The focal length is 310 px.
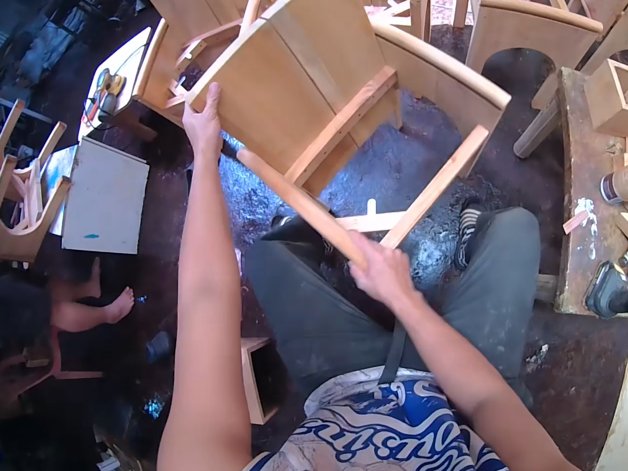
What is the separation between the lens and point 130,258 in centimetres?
157.3

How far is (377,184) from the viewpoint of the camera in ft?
3.712

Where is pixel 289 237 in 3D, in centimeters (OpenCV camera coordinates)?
(-6.7, 0.6, 83.2)

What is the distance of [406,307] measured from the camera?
460mm

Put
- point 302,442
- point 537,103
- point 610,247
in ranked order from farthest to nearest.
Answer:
point 537,103, point 610,247, point 302,442

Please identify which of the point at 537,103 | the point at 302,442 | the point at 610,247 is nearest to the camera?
the point at 302,442

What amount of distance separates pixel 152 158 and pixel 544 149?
2.030 m

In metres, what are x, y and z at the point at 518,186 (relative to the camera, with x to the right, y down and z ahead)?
(0.770, -0.193, 0.961)

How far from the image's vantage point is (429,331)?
42.6 cm

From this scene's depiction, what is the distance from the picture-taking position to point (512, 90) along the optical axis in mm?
1033

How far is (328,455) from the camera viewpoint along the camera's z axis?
0.253m

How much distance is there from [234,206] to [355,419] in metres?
1.137

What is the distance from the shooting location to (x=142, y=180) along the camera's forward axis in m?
1.609

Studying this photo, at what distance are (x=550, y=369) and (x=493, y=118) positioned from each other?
1004 millimetres

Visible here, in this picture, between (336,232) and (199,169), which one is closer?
(199,169)

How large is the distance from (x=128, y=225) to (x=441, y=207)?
167.5 centimetres

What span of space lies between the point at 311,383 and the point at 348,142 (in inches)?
24.86

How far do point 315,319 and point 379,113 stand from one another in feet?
2.061

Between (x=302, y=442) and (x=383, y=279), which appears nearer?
(x=302, y=442)

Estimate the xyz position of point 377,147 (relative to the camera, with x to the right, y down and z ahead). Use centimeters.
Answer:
(24.5, -34.9, 115.6)

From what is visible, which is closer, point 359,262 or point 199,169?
point 199,169

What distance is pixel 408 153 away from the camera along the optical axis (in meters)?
1.109

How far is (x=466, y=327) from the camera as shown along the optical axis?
1.538ft
